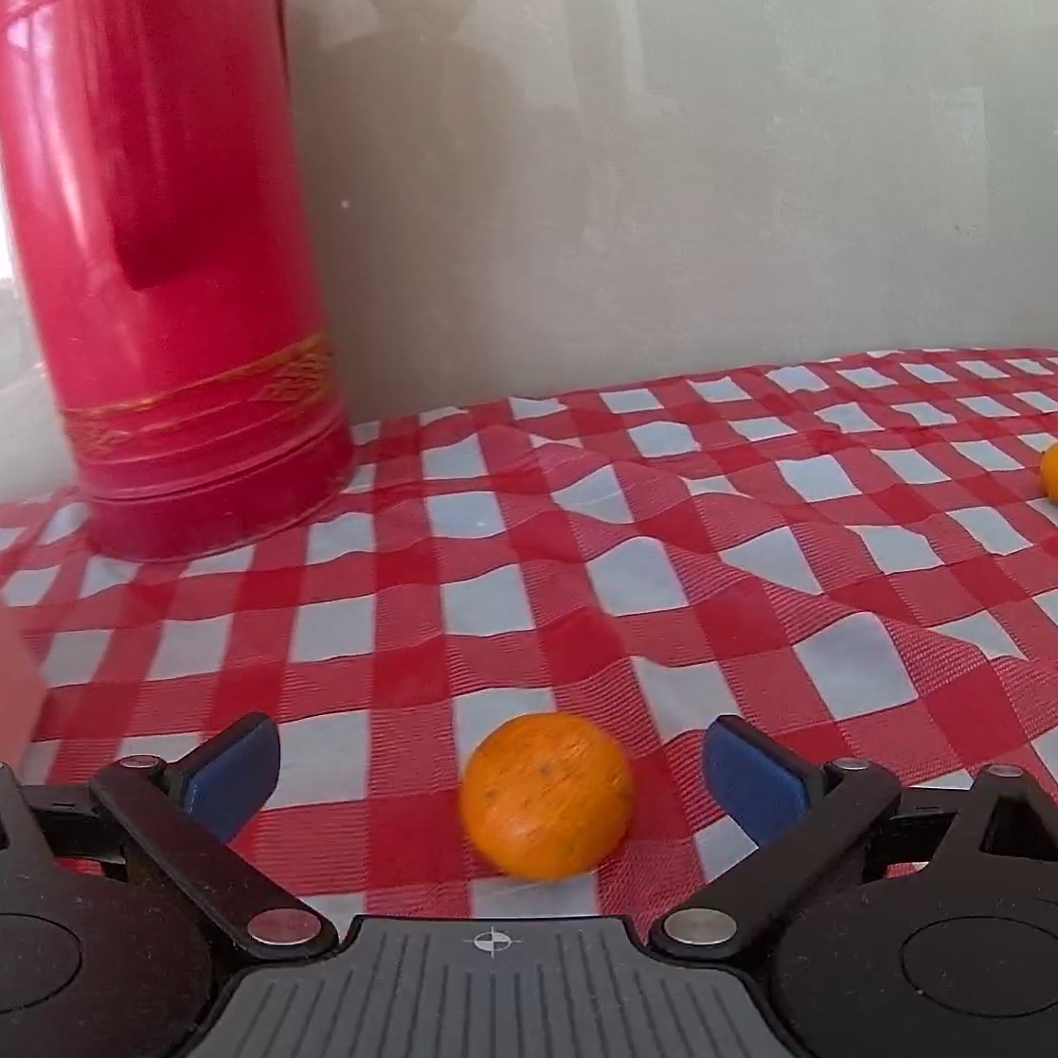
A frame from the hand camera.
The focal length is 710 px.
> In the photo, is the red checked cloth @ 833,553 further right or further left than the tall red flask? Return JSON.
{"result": "right"}
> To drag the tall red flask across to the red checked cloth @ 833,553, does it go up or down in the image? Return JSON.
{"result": "down"}
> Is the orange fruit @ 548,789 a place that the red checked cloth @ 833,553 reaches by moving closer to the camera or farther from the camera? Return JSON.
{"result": "closer"}
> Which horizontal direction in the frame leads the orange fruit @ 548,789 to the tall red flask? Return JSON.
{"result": "left"}
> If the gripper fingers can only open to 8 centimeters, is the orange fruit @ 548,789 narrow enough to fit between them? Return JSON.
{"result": true}
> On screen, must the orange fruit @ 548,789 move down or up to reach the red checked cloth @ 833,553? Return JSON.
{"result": "up"}
